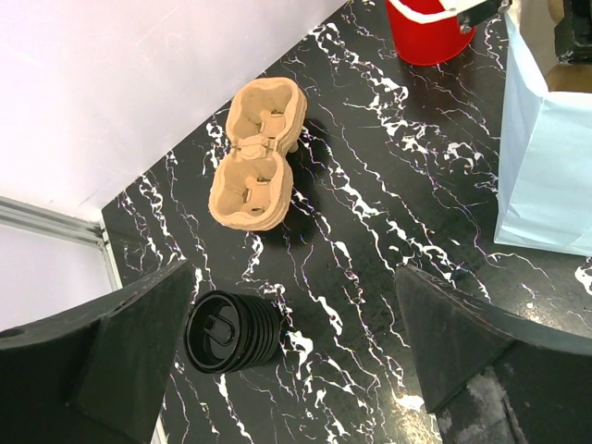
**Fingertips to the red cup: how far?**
426 mm

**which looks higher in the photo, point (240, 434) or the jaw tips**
The jaw tips

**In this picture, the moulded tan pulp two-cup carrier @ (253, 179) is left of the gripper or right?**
Left

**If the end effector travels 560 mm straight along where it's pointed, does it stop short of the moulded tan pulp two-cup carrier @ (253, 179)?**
No

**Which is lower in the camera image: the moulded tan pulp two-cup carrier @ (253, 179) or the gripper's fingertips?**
The gripper's fingertips

